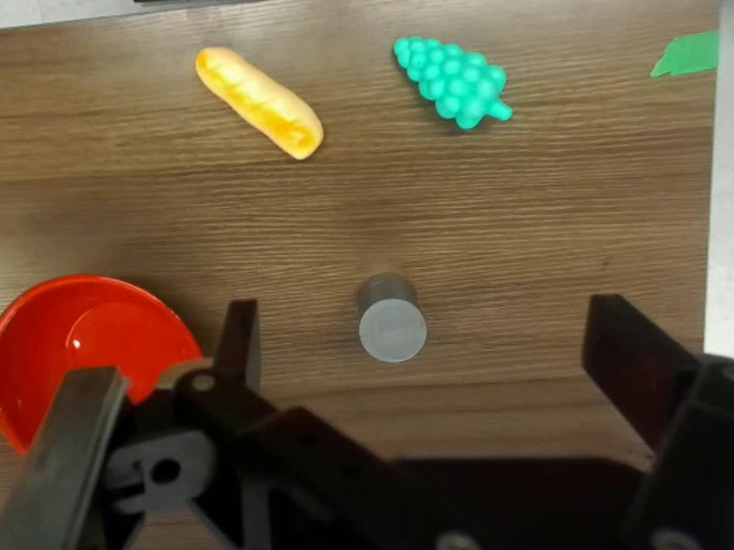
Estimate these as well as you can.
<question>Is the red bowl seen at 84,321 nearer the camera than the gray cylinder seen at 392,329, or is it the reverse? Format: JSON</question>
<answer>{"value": "gray cylinder"}</answer>
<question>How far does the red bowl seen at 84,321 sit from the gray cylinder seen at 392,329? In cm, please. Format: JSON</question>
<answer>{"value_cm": 23.7}</answer>
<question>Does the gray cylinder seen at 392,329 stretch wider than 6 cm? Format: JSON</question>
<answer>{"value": false}</answer>
